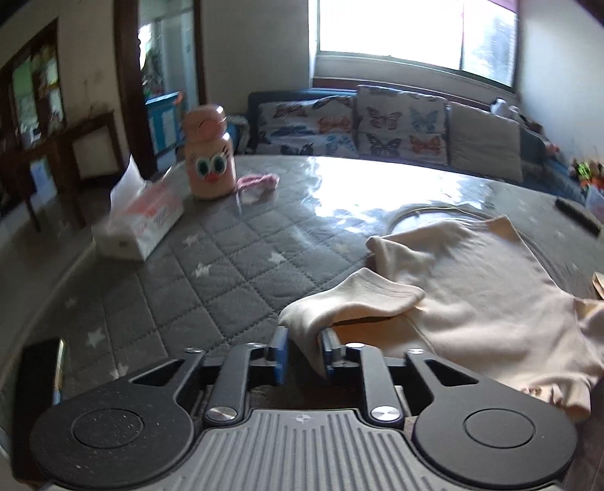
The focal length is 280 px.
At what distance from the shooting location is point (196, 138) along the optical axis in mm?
382

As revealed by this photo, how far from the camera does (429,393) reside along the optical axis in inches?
2.59

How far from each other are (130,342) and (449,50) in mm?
3138

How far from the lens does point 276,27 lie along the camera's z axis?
142.8 cm

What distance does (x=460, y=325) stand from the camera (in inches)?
9.72

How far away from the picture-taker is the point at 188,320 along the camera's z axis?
0.26 meters

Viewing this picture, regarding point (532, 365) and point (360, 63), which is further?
point (360, 63)

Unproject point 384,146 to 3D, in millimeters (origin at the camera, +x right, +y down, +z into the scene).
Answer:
(507, -760, 1628)

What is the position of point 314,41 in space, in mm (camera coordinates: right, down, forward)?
(79, -1893, 1818)

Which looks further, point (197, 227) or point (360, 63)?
point (360, 63)

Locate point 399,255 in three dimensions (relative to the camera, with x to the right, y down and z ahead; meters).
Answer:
(0.109, -0.012, 0.312)

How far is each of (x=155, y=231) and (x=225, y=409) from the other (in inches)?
13.49

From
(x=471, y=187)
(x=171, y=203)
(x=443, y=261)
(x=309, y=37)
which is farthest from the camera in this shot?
(x=309, y=37)

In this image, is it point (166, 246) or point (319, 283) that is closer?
point (319, 283)

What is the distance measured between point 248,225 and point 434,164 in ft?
5.34

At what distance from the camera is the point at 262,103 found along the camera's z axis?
165.4 centimetres

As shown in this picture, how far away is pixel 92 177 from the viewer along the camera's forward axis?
2.22 meters

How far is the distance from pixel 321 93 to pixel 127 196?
1.72 m

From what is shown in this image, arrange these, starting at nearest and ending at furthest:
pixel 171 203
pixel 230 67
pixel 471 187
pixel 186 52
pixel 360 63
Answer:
pixel 171 203 < pixel 471 187 < pixel 230 67 < pixel 360 63 < pixel 186 52

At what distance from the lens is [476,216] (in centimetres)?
42.9

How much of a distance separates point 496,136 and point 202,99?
2.19 meters

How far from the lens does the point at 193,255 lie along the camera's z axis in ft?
1.10

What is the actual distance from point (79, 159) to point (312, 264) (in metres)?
3.13
